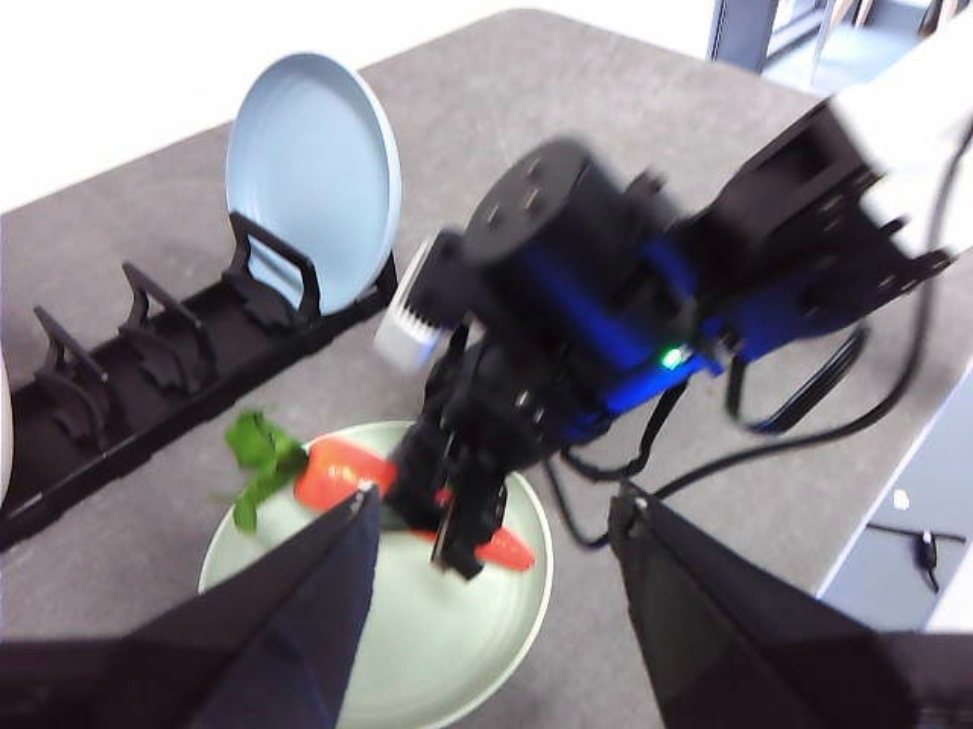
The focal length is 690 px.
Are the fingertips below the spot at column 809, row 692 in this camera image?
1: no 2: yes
1: no
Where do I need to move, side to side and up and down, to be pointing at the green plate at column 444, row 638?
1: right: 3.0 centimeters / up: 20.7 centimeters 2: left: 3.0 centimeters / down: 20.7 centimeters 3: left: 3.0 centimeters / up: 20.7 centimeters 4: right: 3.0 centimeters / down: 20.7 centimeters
2: left: 3.0 centimeters / down: 20.7 centimeters
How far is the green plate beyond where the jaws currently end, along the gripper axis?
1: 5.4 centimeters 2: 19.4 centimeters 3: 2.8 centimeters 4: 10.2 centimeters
2: 19.4 centimeters
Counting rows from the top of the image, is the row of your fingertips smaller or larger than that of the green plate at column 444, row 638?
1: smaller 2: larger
1: smaller
